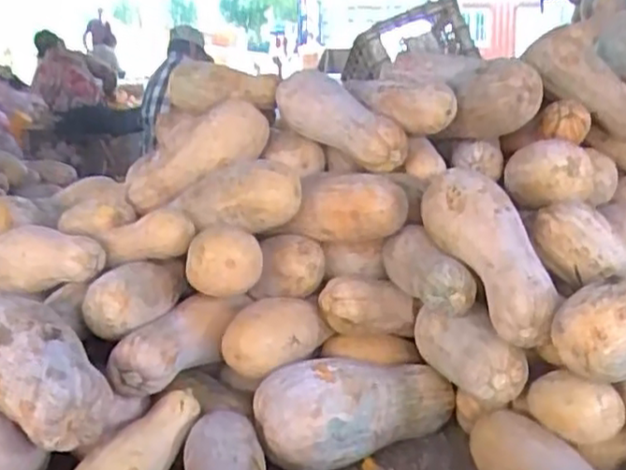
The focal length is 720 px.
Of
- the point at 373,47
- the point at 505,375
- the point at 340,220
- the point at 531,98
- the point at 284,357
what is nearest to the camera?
the point at 505,375

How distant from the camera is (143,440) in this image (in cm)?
124.2

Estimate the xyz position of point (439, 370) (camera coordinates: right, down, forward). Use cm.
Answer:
(26.5, 28.4, 150.6)

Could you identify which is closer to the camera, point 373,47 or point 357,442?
point 357,442

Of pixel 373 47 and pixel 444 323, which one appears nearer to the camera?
pixel 444 323

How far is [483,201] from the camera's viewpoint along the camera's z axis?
1369 mm

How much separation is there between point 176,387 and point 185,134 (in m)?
0.682

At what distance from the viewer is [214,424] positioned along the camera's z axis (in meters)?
1.279

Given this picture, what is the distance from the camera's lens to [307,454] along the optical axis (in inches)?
50.28

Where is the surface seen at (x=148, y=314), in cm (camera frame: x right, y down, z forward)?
(-30.5, 14.7, 135.2)

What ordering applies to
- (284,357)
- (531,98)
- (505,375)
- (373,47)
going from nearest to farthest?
(505,375) < (284,357) < (531,98) < (373,47)

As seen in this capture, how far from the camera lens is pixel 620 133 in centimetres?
185.2

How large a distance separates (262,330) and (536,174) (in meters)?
0.758

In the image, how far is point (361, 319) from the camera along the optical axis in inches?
58.45

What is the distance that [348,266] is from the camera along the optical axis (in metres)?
1.574

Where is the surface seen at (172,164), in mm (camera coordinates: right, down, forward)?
(-312, -157, 1619)

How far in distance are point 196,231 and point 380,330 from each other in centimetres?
43.6

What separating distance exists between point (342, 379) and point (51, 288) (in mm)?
619

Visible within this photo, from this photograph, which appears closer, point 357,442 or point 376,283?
point 357,442

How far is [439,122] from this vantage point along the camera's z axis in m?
1.675

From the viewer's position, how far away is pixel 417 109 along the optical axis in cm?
163.2

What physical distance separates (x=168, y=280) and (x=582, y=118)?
4.292 feet

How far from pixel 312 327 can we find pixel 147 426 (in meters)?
0.369
